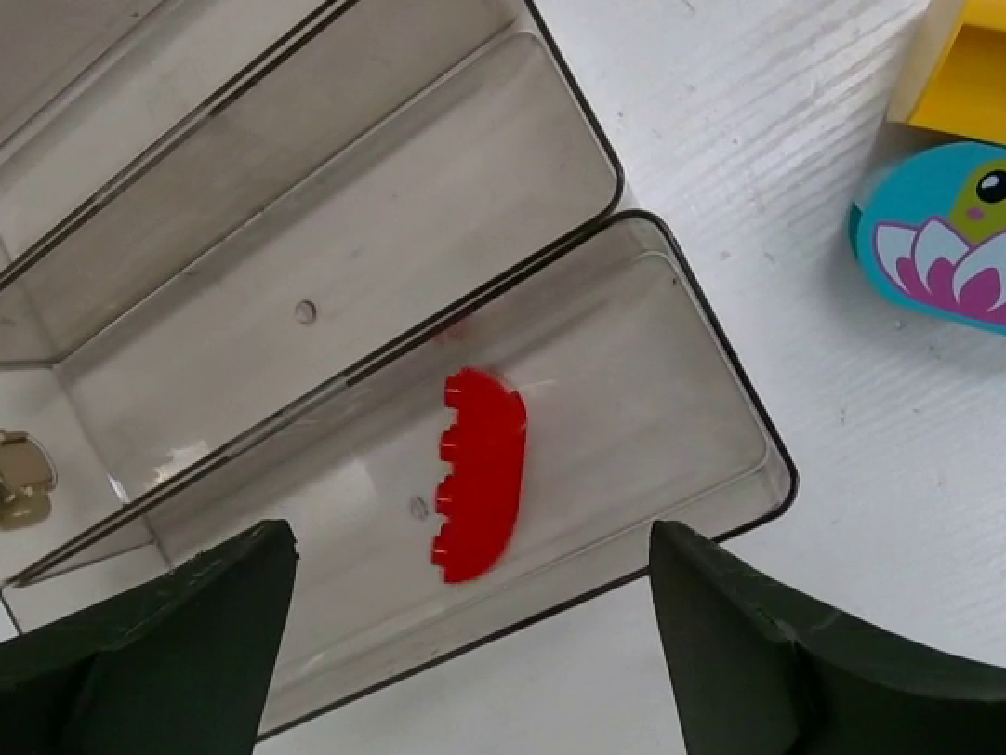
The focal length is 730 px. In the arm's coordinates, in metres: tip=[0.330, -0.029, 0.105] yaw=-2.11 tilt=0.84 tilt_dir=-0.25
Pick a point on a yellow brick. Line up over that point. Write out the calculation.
Yellow brick: pixel (1001, 77)
Going straight down, the gripper lands at: (562, 480)
Error right in the picture ≈ 0.102 m
Error up in the picture ≈ 0.092 m
Picture right, in the arm's axes = (cos(yaw), sin(yaw)) = (cos(-2.11), sin(-2.11)) = (-0.513, -0.858)
Picture up, in the arm's axes = (-sin(yaw), cos(yaw)) = (0.858, -0.513)
Move = error right · picture right + error up · picture up = 0.102 · (-0.513, -0.858) + 0.092 · (0.858, -0.513) = (0.027, -0.135) m
Target = tip + move = (0.330, -0.029) + (0.027, -0.135) = (0.357, -0.164) m
Distance to move = √(0.027² + (-0.135)²) = 0.138 m
Already lined up (within 0.02 m)? 0.138 ≥ 0.02, so no
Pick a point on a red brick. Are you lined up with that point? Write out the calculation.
Red brick: pixel (480, 475)
Going straight down, the gripper lands at: (562, 480)
Error right in the picture ≈ -0.020 m
Error up in the picture ≈ 0.003 m
Picture right, in the arm's axes = (cos(yaw), sin(yaw)) = (cos(-2.11), sin(-2.11)) = (-0.513, -0.858)
Picture up, in the arm's axes = (-sin(yaw), cos(yaw)) = (0.858, -0.513)
Move = error right · picture right + error up · picture up = -0.020 · (-0.513, -0.858) + 0.003 · (0.858, -0.513) = (0.013, 0.016) m
Target = tip + move = (0.330, -0.029) + (0.013, 0.016) = (0.343, -0.013) m
Distance to move = √(0.013² + 0.016²) = 0.021 m
Lined up (within 0.02 m)? 0.021 ≥ 0.02, so no
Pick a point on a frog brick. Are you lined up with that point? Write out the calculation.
Frog brick: pixel (982, 244)
Going straight down, the gripper lands at: (562, 480)
Error right in the picture ≈ 0.107 m
Error up in the picture ≈ 0.061 m
Picture right, in the arm's axes = (cos(yaw), sin(yaw)) = (cos(-2.11), sin(-2.11)) = (-0.513, -0.858)
Picture up, in the arm's axes = (-sin(yaw), cos(yaw)) = (0.858, -0.513)
Move = error right · picture right + error up · picture up = 0.107 · (-0.513, -0.858) + 0.061 · (0.858, -0.513) = (-0.003, -0.123) m
Target = tip + move = (0.330, -0.029) + (-0.003, -0.123) = (0.327, -0.152) m
Distance to move = √((-0.003)² + (-0.123)²) = 0.123 m
Lined up (within 0.02 m)? 0.123 ≥ 0.02, so no
